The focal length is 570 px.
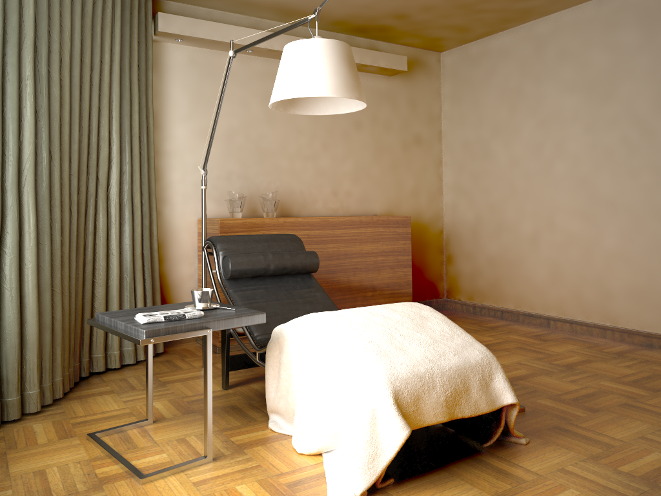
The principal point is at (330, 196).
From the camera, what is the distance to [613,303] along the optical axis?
4058 millimetres

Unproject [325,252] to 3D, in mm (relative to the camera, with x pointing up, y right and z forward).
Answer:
(-419, -36, 4256)

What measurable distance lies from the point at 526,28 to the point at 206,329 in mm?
3810

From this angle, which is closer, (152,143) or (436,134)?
(152,143)

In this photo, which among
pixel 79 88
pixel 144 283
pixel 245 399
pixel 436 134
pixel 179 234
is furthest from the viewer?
pixel 436 134

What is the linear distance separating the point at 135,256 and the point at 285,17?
2.20m

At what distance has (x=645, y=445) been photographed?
2.22m

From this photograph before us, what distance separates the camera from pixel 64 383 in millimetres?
2918

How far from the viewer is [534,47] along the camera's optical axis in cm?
464

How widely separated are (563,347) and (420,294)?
1635 mm

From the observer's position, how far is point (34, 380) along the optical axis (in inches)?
104

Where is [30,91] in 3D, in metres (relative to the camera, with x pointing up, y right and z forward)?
(0.49, -1.41, 2.68)

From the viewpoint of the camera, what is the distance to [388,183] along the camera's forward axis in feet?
16.9

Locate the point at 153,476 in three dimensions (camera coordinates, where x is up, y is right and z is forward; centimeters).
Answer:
(-97, -61, 198)

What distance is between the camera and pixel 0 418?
8.29ft

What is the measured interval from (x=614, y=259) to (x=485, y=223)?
1.21 meters

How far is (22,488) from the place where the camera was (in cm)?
193

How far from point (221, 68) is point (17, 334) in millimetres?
2444

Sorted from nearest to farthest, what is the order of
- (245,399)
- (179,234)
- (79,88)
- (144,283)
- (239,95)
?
(245,399)
(79,88)
(144,283)
(179,234)
(239,95)

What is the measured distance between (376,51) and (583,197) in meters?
2.03

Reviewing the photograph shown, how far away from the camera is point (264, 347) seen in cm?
265

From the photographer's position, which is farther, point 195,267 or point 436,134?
point 436,134

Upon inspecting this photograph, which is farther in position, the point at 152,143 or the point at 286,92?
the point at 152,143
